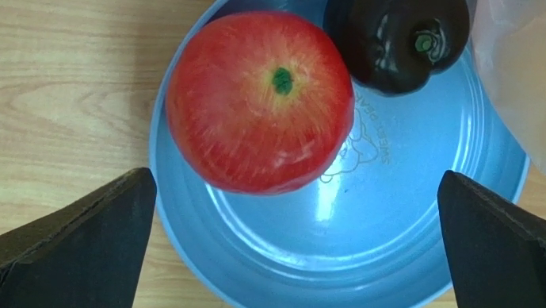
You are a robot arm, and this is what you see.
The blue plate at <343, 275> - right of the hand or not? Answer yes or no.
Yes

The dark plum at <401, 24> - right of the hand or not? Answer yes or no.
Yes

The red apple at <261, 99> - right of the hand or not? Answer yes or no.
No

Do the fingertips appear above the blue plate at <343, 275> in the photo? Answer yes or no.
Yes

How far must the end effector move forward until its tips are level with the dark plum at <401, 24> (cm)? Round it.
8 cm

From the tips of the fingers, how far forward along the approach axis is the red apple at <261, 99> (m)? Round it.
0.04 m

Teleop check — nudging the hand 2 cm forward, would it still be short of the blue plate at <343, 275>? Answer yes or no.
Yes

